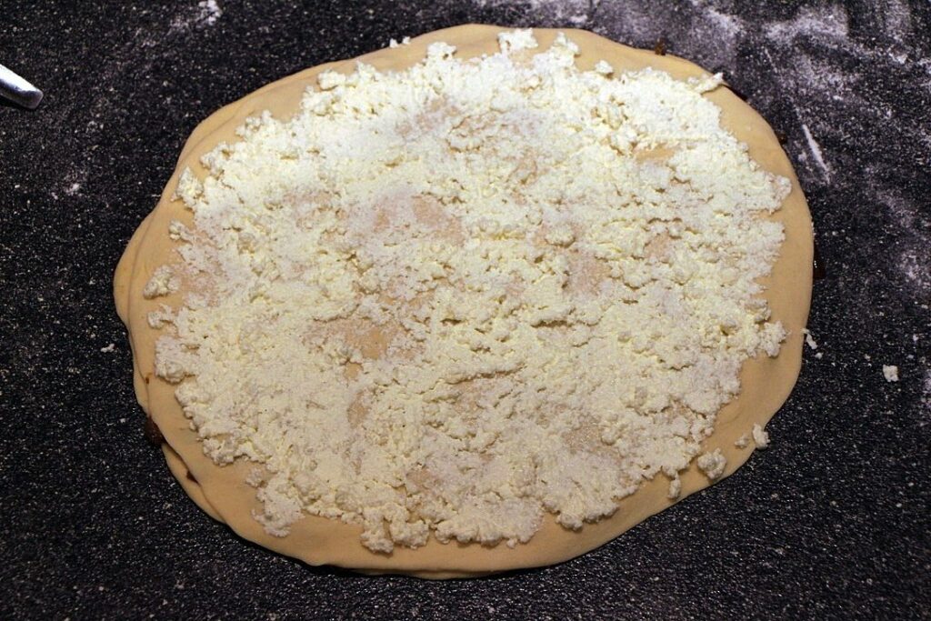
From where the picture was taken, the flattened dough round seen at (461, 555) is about 54.4 cm away.
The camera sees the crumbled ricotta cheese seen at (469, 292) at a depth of 57.2 cm.
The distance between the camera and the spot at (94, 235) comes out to 61.2 cm.
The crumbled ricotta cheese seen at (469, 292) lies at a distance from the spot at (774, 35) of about 21.7 cm.
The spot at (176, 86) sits 64.3 cm from the camera.
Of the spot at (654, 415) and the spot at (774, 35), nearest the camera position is the spot at (654, 415).
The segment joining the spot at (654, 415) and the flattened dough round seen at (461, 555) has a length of 10.2 cm.
